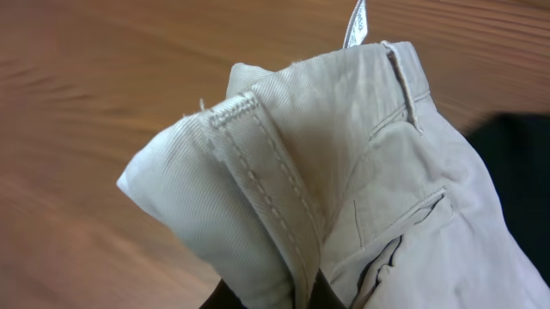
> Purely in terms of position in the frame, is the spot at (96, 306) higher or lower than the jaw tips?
Lower.
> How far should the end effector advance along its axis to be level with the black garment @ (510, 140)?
160mm.
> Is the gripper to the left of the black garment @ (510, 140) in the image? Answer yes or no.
Yes.
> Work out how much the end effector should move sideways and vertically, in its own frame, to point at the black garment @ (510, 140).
Right 212mm, then down 21mm.
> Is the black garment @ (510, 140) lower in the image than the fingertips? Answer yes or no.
No.
